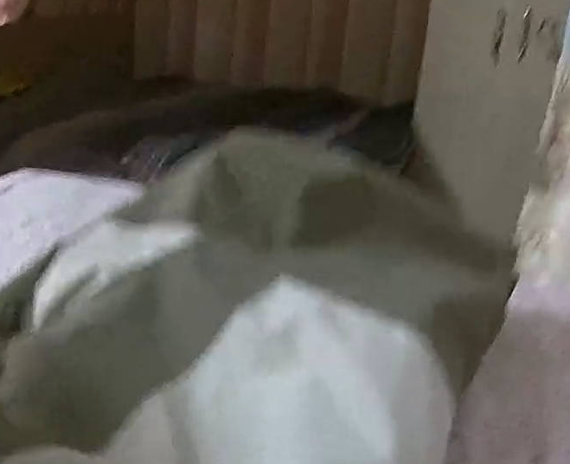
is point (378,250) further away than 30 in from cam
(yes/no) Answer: No
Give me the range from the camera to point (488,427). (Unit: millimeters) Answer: ~305 mm
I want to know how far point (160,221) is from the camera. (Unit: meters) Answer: ~0.279 m
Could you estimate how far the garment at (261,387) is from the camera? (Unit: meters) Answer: ~0.194 m
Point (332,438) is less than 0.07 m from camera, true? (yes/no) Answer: No
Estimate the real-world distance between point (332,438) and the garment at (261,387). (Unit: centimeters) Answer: ~3.6 cm
